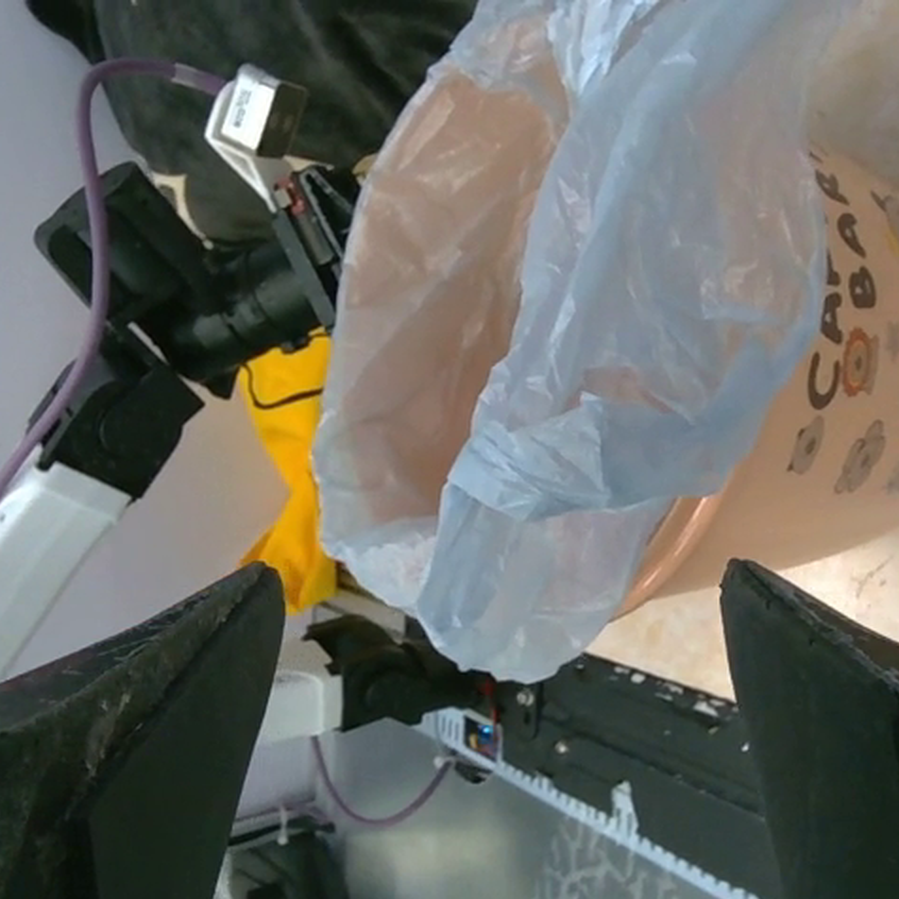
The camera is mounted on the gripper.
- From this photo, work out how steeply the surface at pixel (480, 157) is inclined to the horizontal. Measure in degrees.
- ~80°
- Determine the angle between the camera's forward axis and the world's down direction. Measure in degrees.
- ~54°
